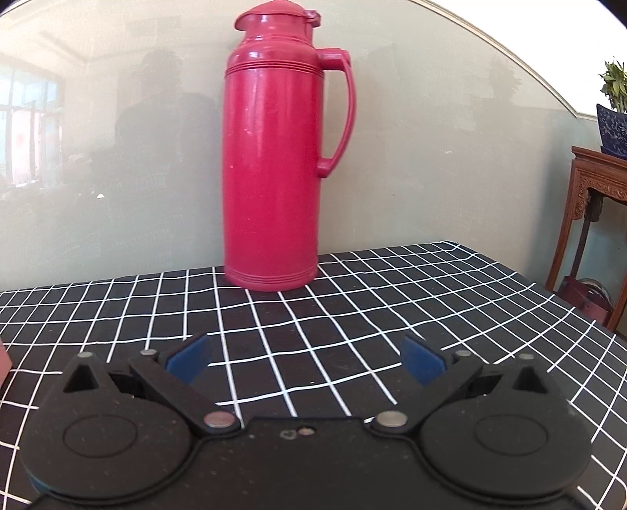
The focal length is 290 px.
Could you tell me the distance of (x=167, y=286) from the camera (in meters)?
0.361

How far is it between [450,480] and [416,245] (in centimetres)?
56.9

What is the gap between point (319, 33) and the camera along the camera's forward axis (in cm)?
36.8

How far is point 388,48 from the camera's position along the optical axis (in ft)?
1.352

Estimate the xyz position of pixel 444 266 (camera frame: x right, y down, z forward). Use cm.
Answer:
(23.8, -0.1, 46.8)

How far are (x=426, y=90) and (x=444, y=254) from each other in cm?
33.3

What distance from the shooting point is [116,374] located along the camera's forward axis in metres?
0.070

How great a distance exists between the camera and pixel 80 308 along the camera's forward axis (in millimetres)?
286

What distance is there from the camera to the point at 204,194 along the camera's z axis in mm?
414

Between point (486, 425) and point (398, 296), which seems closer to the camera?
point (486, 425)

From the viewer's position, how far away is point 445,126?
0.513 meters

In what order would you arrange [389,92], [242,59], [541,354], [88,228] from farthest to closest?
[389,92] > [88,228] > [242,59] > [541,354]

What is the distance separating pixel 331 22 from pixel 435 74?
24.4 cm

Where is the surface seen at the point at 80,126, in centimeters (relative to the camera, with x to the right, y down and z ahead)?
(-34.2, -21.0, 29.9)

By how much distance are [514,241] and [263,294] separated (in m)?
0.801

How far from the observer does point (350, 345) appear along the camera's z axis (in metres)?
0.275

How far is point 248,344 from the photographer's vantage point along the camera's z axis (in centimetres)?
26.9

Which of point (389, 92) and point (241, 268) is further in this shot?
point (389, 92)

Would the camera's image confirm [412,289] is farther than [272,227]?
Yes

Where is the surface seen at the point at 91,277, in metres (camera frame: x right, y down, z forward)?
(-0.357, 0.018, 0.385)

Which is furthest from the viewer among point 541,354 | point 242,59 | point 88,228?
point 88,228

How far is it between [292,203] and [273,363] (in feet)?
0.626

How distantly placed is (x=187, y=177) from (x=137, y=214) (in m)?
0.095
